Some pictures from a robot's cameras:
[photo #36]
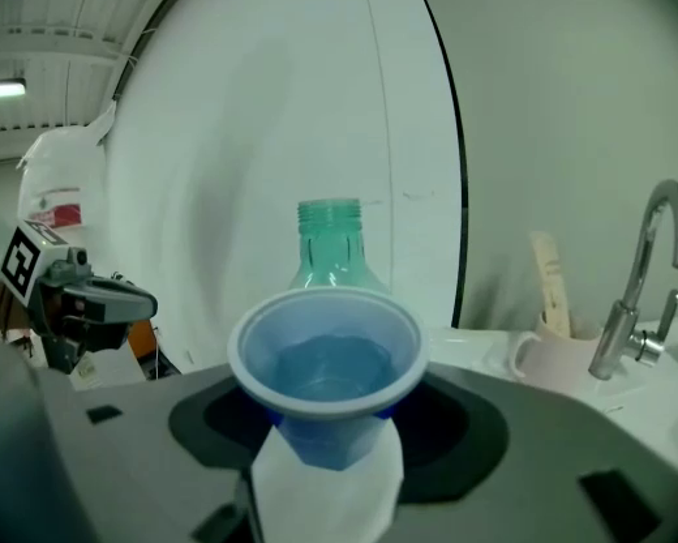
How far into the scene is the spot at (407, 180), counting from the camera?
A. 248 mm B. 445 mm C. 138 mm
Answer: A
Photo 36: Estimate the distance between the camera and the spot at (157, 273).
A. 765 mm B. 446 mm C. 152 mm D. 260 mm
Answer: A
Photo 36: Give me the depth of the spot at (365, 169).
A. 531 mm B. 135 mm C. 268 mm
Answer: C
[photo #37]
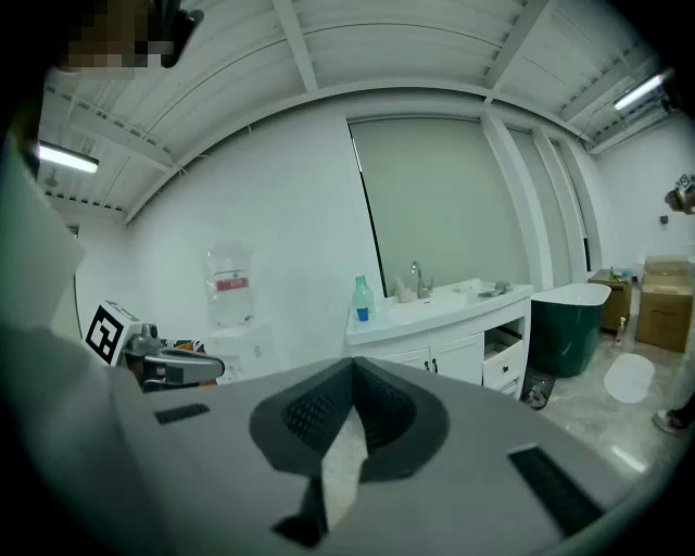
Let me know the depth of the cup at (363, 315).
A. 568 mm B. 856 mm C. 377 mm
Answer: B
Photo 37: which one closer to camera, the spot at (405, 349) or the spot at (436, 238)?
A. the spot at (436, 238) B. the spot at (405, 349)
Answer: B
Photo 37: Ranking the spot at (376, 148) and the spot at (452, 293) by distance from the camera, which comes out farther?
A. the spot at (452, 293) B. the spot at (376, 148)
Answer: B
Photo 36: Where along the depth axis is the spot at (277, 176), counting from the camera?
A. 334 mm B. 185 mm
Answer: A
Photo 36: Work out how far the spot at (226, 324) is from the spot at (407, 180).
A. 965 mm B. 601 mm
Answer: B
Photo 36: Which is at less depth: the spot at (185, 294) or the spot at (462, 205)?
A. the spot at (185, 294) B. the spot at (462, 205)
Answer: B
